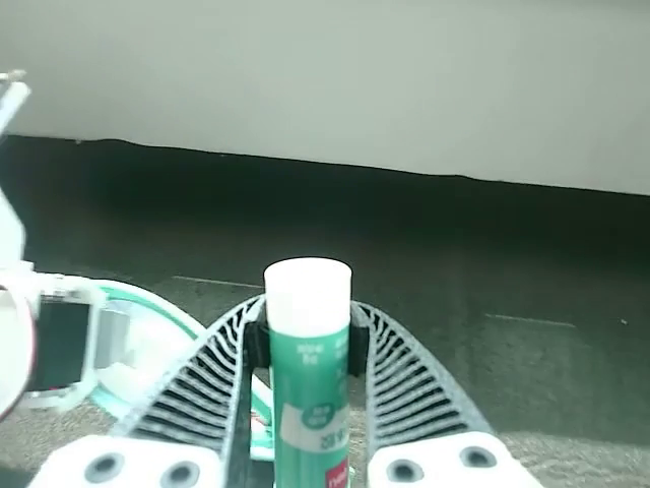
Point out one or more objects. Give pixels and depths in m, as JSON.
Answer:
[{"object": "pale wall", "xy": [355, 72], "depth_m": 0.416}, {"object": "glue stick", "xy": [310, 386], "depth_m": 0.118}]

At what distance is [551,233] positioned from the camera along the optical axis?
18.89 inches

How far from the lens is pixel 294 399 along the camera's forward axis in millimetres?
119

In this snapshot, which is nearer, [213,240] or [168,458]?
[168,458]

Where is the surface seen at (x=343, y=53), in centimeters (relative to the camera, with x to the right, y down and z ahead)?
(2.0, -15.9, 39.9)

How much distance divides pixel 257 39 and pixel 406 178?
0.225 metres

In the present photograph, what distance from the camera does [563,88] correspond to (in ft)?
1.316

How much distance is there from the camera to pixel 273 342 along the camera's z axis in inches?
4.72

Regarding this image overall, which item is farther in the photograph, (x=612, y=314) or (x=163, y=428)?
(x=612, y=314)

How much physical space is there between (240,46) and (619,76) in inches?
12.60

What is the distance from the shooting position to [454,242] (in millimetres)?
475

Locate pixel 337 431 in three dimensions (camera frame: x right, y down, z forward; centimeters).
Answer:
(0.5, 5.2, 12.3)

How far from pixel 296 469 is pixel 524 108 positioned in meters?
0.401

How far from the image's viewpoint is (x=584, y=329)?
418 mm

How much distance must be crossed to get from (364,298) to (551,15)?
276 millimetres

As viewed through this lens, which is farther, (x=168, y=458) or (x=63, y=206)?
(x=63, y=206)

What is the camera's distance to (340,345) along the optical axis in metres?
0.119

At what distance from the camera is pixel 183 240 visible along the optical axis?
1.573ft
